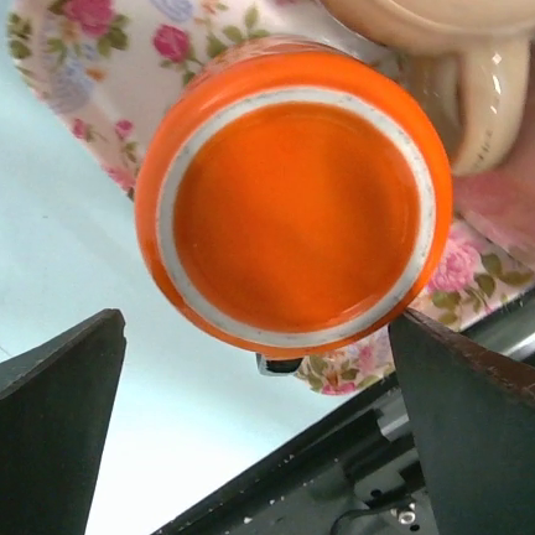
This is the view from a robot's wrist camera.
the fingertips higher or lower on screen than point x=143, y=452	higher
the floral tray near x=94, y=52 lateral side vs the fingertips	left
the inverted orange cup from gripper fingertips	0.048 m
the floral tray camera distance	0.179 m
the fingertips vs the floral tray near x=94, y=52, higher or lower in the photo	lower
